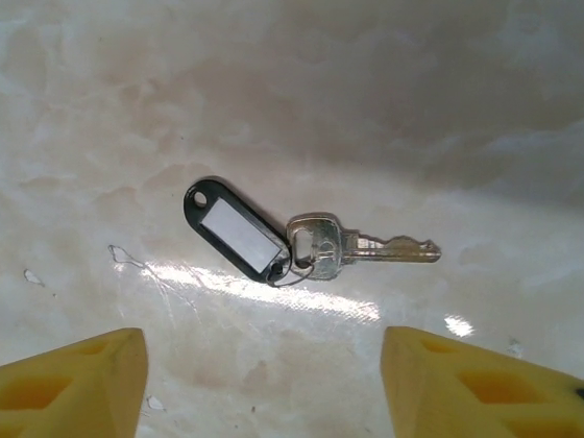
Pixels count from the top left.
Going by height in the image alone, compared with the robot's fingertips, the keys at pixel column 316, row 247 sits higher.
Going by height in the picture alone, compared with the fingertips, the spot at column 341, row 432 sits lower.
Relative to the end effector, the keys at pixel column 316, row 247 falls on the right.
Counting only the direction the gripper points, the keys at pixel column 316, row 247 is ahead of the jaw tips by 0.058 meters.
